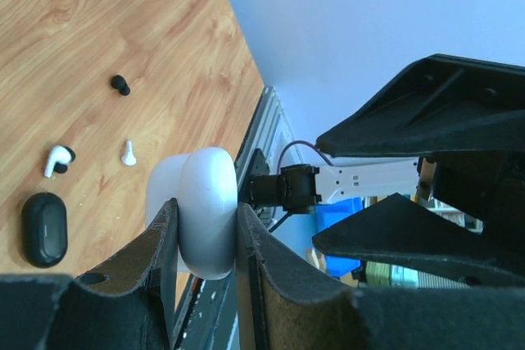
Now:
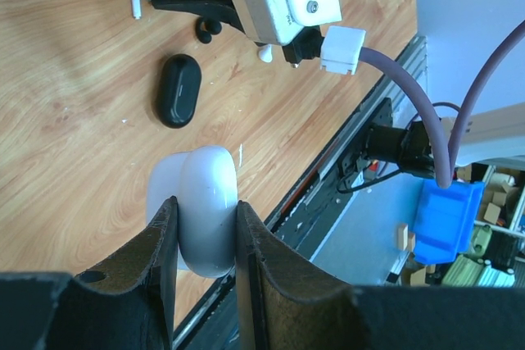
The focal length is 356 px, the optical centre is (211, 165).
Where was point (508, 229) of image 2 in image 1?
hidden
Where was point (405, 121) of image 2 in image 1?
[279, 161]
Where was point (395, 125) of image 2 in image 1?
[271, 170]
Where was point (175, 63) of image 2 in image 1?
[34, 204]
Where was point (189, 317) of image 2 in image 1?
out of view
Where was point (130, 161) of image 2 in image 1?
hidden
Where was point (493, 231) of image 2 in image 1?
hidden
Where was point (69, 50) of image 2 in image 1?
out of view
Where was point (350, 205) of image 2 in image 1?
hidden
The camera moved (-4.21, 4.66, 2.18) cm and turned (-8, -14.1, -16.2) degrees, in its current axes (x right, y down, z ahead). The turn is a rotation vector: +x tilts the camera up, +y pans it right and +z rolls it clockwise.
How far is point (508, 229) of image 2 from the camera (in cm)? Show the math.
In image 1: hidden, so can't triangulate
Estimated depth ≈ 371.3 cm
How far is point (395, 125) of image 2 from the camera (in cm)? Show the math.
In image 1: (271, 170)
Lens distortion: small
Corrected for the turn = (271, 170) rotated by (8, 14.1, 16.2) degrees = (370, 150)
Disparity in x = 370 - 395 = -25 px
Pixels from centre = 370 - 211 = 159 px
Depth = (focal length × move right - pixels from centre × move ahead) / disparity = (356 × (-4.21) - 159 × 2.18) / (-25) = (-1498.76 - 346.62) / (-25) = -1845.38 / (-25) = 73.8 cm
